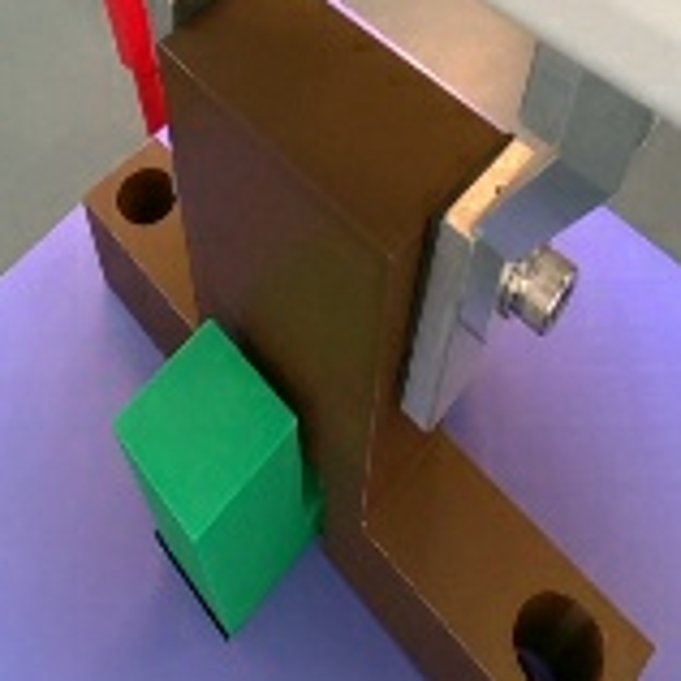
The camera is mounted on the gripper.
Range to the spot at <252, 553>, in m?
0.16 m.
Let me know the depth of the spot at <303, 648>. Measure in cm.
18 cm.
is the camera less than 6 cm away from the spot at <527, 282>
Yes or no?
No.
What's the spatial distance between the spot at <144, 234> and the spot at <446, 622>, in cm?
13 cm.
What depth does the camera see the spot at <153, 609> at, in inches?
7 in.
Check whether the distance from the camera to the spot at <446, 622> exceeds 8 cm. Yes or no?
Yes.
